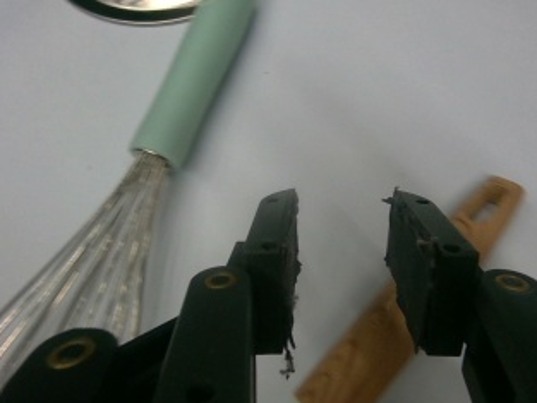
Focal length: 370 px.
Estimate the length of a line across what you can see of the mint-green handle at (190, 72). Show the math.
Real span ~ 2.2 cm
Edges: (172, 64), (218, 86)
Span in pixels = sqrt((218 - 172)**2 + (86 - 64)**2) = 51 px
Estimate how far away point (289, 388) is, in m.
0.14
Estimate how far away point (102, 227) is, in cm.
16.4
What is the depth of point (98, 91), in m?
0.19
